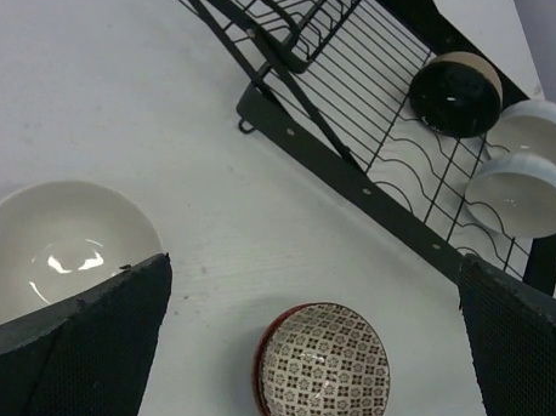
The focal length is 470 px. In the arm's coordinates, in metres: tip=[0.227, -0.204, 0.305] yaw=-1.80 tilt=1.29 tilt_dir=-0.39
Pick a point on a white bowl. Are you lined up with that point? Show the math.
White bowl: pixel (50, 249)
Spot straight below the gripper: (153, 367)
Error right in the picture ≈ -0.091 m
Error up in the picture ≈ 0.081 m
Picture right, in the arm's axes = (cos(yaw), sin(yaw)) = (cos(-1.80), sin(-1.80)) = (-0.227, -0.974)
Picture up, in the arm's axes = (-sin(yaw), cos(yaw)) = (0.974, -0.227)
Move = error right × picture right + error up × picture up = -0.091 × (-0.227, -0.974) + 0.081 × (0.974, -0.227) = (0.100, 0.070) m
Target = tip + move = (0.227, -0.204) + (0.100, 0.070) = (0.327, -0.134) m
Distance to move = √(0.100² + 0.070²) = 0.122 m
Lined up (within 0.02 m)? 0.122 ≥ 0.02, so no
